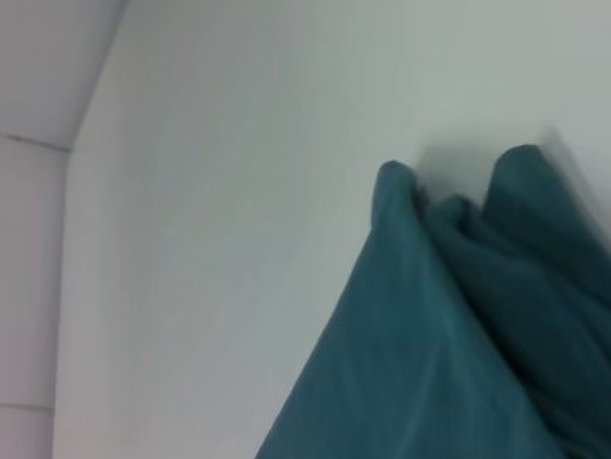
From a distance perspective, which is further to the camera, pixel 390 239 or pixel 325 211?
pixel 325 211

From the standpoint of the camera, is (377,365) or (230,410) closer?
(377,365)

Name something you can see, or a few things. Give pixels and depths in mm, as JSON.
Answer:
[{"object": "shirt", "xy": [483, 411], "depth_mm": 220}]

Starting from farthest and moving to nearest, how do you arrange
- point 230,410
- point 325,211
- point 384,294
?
point 230,410 → point 325,211 → point 384,294

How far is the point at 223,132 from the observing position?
2.063ft

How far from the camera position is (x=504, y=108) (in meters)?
0.321

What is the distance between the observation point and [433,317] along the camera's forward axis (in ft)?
0.851

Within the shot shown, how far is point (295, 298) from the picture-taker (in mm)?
461

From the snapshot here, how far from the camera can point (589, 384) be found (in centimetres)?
21.8

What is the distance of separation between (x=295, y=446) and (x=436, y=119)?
148 millimetres

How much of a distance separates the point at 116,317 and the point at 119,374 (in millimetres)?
68

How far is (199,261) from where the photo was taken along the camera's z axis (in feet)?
2.032

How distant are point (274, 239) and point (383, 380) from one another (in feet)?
0.755

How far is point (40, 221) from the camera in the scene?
3.800 feet

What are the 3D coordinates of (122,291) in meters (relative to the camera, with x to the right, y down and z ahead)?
(-0.172, 0.058, 0.816)

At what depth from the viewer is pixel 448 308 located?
0.827 ft

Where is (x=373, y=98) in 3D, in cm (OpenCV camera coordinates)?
(3.4, -6.5, 42.3)

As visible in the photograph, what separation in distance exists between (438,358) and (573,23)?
13.1cm
